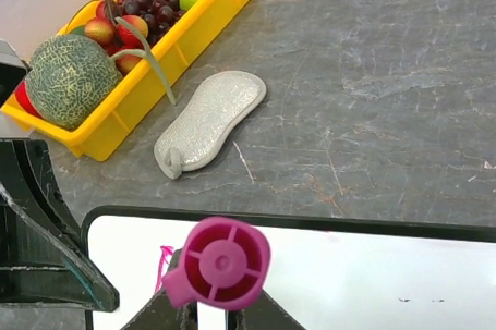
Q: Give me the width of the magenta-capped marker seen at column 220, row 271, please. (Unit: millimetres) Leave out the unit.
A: 17
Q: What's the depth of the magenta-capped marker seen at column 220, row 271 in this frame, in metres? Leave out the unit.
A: 0.080
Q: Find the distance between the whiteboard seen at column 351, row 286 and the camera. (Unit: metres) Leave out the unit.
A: 0.188
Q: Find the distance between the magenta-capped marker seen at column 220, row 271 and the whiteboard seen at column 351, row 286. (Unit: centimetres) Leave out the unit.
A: 12.5
